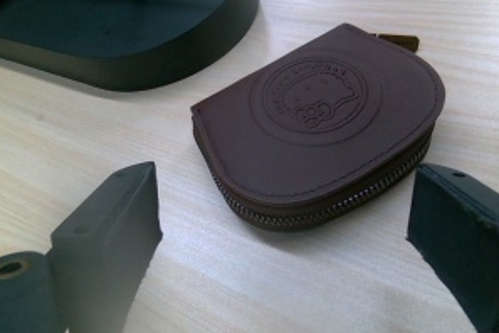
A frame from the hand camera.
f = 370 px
Input: Someone wants to drag the black tray at (116, 22) to the brown leather pouch. Do they drag it right or left in the picture?
Output: Right
Input: Is the width of the brown leather pouch under 6.3 cm?
Output: No
Input: Answer down or up: on screen, which way is the brown leather pouch from the black tray at (116, 22)?
Output: Down
